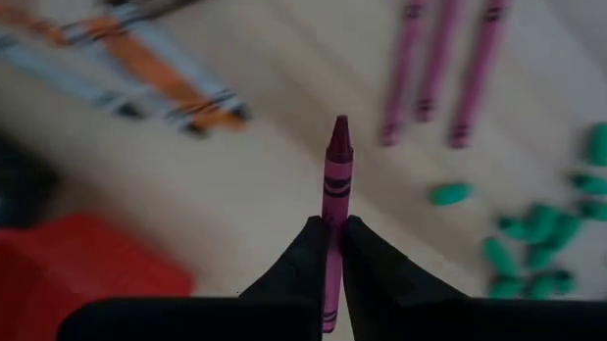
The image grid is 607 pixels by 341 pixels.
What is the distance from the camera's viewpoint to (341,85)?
0.18 m

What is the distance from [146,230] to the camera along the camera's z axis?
215 millimetres

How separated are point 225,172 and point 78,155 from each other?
0.09 meters

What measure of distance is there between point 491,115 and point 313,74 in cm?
10.5

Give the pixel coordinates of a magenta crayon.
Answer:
(336, 181)

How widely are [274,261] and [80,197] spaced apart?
0.442 feet

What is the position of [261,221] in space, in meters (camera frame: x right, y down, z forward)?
(-0.028, 0.034, 0.209)

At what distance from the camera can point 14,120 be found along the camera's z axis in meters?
0.20

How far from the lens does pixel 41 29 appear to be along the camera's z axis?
176mm

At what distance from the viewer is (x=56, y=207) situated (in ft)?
0.70

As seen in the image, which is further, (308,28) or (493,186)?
(493,186)

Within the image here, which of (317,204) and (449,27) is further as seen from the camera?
(317,204)

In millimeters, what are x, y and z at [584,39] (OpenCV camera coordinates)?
(149, -69, 168)

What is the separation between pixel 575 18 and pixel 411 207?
0.13 metres

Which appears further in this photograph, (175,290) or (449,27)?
(175,290)

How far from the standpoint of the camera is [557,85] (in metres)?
0.17

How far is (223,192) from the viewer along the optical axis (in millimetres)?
204

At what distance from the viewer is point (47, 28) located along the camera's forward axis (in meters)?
0.18
